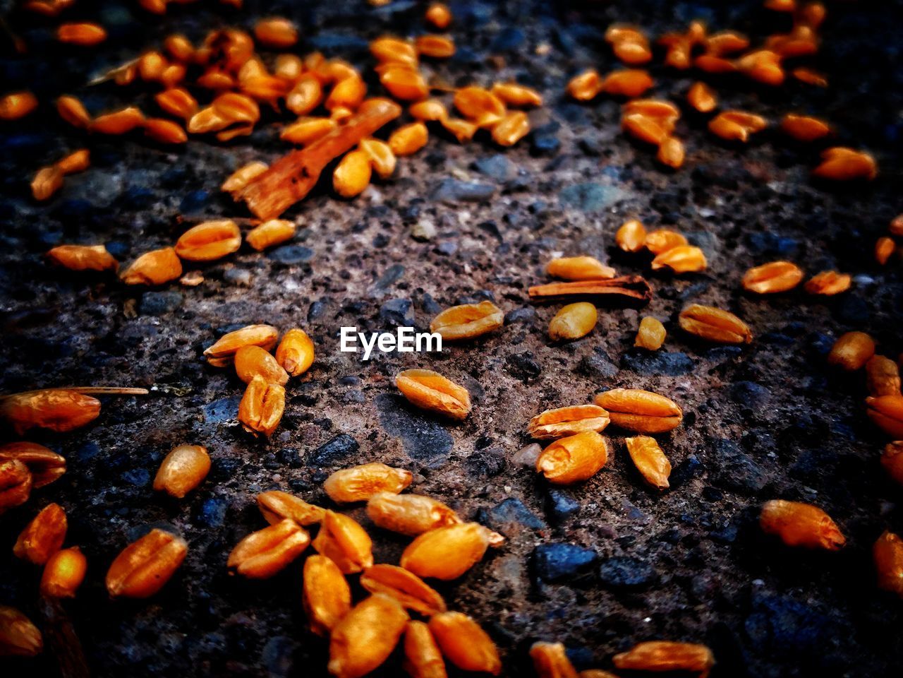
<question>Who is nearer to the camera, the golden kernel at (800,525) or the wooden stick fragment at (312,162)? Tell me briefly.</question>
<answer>The golden kernel is the nearer one.</answer>
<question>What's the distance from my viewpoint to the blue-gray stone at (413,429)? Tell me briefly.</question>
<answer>0.067 metres or so.</answer>
